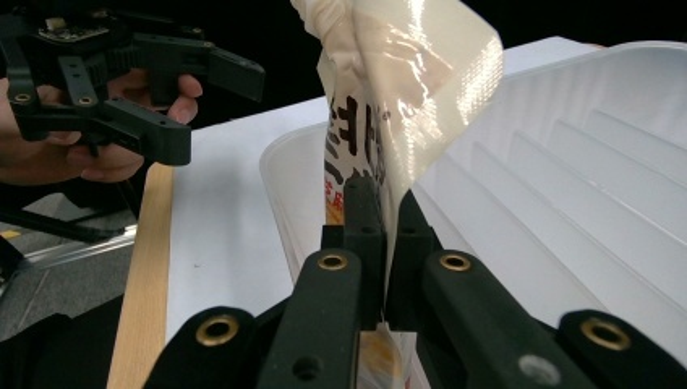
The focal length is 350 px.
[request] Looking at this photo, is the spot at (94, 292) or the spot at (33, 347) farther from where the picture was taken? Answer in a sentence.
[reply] The spot at (94, 292) is further away.
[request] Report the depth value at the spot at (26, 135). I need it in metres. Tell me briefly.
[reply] Around 0.158 meters.
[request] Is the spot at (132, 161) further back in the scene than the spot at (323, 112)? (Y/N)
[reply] N
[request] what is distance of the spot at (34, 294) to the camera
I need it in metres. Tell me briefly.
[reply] Around 1.029 meters.
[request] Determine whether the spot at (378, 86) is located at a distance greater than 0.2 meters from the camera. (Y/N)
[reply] N
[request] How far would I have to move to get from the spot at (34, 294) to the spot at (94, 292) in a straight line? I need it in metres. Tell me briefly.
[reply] Around 0.196 meters, point to point.
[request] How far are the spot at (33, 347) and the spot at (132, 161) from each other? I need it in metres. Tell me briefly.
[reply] Just about 0.167 meters.
